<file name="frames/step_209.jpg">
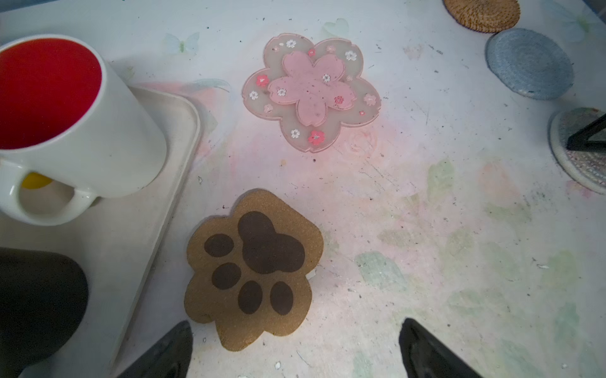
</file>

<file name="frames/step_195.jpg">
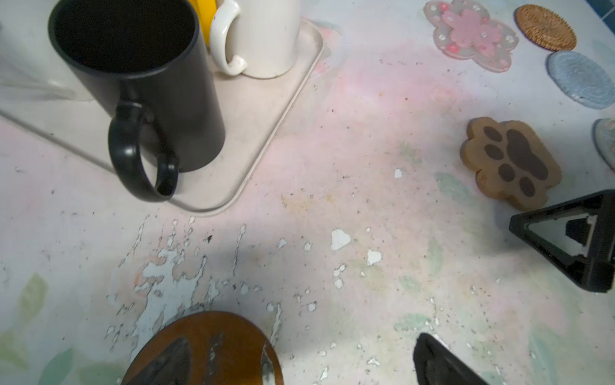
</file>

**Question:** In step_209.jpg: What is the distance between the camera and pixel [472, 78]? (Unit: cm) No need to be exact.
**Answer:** roughly 26 centimetres

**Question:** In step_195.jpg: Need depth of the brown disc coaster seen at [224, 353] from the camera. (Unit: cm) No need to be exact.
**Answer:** roughly 16 centimetres

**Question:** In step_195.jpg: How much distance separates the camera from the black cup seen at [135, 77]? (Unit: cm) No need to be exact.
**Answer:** roughly 12 centimetres

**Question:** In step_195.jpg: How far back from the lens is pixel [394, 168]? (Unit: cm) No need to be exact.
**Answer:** roughly 26 centimetres

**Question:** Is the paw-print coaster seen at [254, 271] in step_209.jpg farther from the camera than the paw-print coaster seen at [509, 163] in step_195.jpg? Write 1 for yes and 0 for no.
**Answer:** 0

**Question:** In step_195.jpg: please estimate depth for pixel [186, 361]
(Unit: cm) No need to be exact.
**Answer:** roughly 9 centimetres

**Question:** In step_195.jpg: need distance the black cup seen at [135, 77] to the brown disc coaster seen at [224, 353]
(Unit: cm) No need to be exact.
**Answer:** roughly 17 centimetres

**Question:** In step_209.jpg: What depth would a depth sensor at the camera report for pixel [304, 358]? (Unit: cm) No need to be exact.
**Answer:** roughly 17 centimetres

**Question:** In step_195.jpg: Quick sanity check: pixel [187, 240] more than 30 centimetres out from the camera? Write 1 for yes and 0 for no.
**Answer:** 0

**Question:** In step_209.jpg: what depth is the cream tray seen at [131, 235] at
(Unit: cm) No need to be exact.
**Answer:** roughly 19 centimetres

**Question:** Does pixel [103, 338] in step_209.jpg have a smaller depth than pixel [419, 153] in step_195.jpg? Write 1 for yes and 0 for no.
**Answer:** 1

